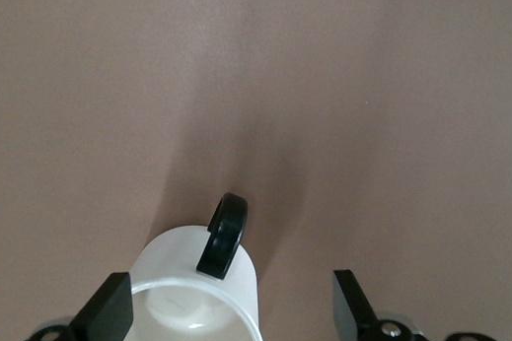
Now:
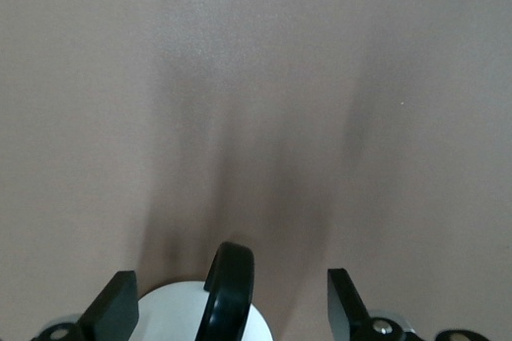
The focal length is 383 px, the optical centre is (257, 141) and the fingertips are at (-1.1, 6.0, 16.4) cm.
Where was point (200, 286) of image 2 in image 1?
[204, 228]
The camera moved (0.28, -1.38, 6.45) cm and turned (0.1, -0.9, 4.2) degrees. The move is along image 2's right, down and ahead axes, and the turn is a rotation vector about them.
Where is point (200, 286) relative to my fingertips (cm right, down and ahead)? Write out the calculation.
Match in image 1: (204, 228)
Lens distortion: small
With the camera's turn undone = (204, 228) rotated by (-0.1, 0.9, -4.2) degrees = (217, 232)
Parallax in y = 232 - 286 = -54 px
Pixels from centre = 232 - 141 = 91 px
Depth = (focal length * move down - pixels from centre * move ahead) / parallax = (383 * (-1.38) - 91 * 6.45) / (-54) = (-528.54 - 586.95) / (-54) = -1115.49 / (-54) = 20.7 cm
Right of the camera = (x - centre x) * depth / focal length = (200 - 257) * 20.7 / 383 = -3.1 cm
Down from the camera = (y - centre y) * depth / focal length = (286 - 141) * 20.7 / 383 = 7.8 cm
Offset = (right, down, depth) - fingertips = (-3.1, 7.8, 20.7) - (-1.1, 6.0, 16.4) = (-2.0, 1.8, 4.3) cm
Between the fingers? no
